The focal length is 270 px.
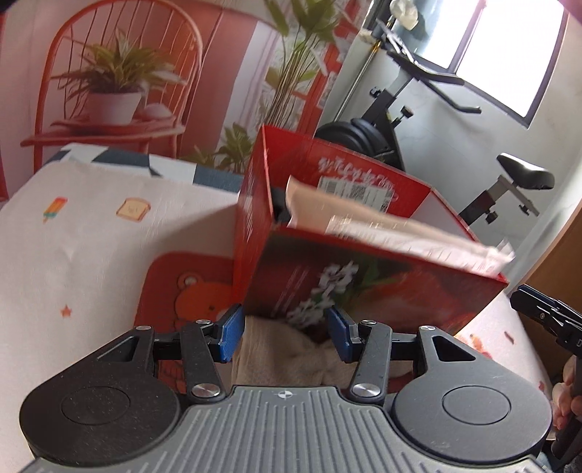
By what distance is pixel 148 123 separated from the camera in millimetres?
601

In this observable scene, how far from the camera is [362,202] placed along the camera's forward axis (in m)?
0.422

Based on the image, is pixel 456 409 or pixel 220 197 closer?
pixel 456 409

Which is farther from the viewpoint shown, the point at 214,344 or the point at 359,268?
the point at 359,268

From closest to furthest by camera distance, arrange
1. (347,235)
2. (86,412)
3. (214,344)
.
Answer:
(86,412) < (214,344) < (347,235)

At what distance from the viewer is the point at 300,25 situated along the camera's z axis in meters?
0.613

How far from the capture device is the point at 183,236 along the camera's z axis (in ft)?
1.035

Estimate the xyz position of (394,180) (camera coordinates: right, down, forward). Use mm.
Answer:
(173, -105, 404)

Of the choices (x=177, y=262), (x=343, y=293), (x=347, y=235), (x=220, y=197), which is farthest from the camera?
(x=220, y=197)

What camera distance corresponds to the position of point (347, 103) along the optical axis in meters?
1.356

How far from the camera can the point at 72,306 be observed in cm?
19.0

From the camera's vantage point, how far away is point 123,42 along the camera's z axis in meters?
0.400

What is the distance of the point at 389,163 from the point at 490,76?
0.841 m

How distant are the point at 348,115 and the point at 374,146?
440 millimetres

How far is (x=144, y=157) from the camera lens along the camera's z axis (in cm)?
43.0

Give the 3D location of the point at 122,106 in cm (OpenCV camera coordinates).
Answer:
(-40.4, -34.4, 51.6)

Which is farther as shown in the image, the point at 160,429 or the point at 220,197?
the point at 220,197

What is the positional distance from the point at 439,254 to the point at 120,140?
73.0cm

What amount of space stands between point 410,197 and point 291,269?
0.329 m

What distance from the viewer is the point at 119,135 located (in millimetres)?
564

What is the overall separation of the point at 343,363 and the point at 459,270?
0.456 ft

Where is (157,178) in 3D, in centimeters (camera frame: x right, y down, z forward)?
(-20.3, -10.5, 38.6)

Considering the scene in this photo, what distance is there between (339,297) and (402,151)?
1291mm
